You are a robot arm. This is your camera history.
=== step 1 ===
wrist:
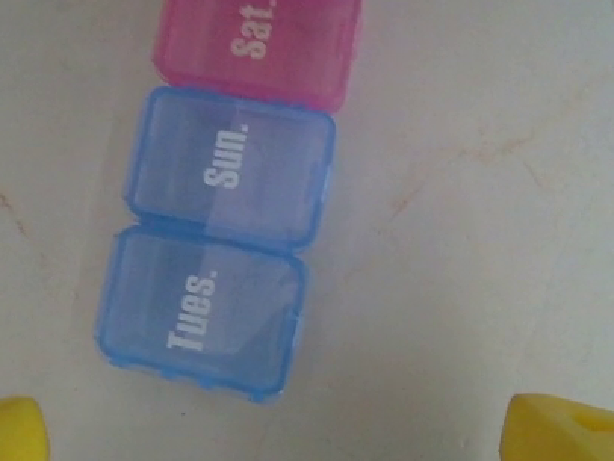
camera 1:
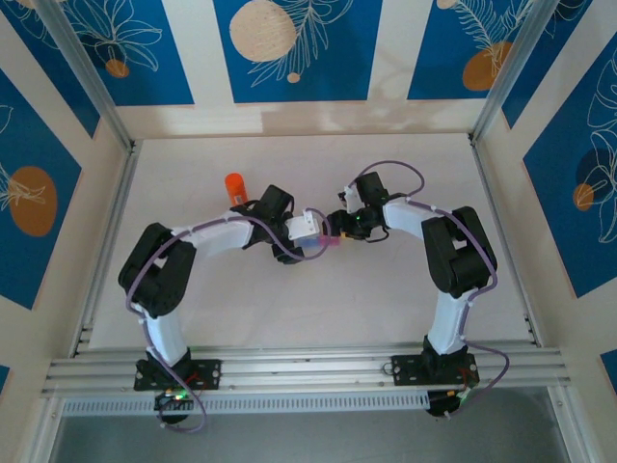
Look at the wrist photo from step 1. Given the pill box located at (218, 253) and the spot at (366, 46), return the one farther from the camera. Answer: the spot at (366, 46)
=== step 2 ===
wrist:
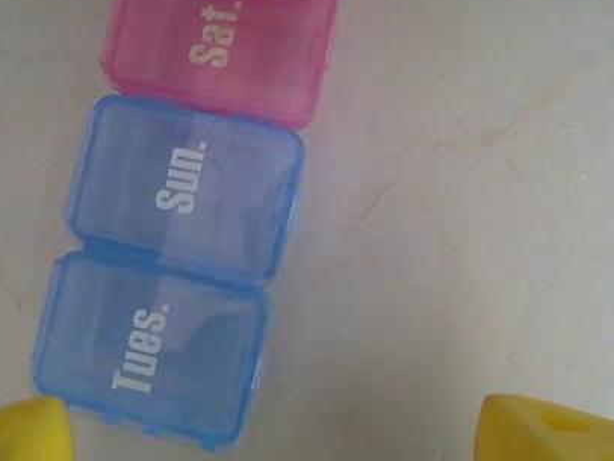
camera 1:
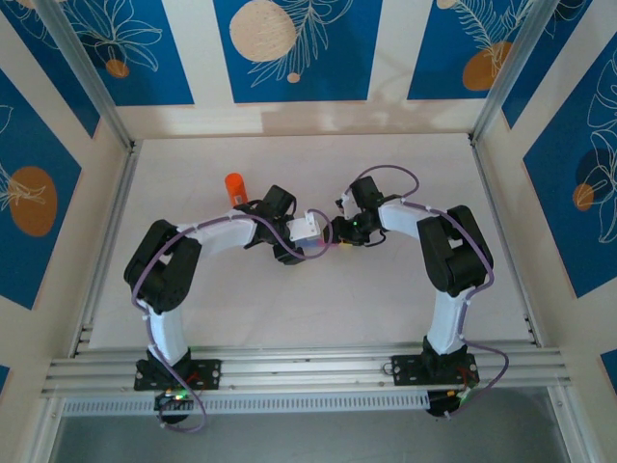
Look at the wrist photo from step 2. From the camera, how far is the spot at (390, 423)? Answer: roughly 12.2 cm
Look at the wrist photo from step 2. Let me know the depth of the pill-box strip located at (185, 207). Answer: roughly 10.2 cm
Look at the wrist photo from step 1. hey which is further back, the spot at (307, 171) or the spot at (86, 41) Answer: the spot at (86, 41)
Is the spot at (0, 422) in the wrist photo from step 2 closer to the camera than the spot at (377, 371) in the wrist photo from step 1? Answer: yes
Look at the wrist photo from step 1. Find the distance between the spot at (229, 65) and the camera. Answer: roughly 11.5 cm
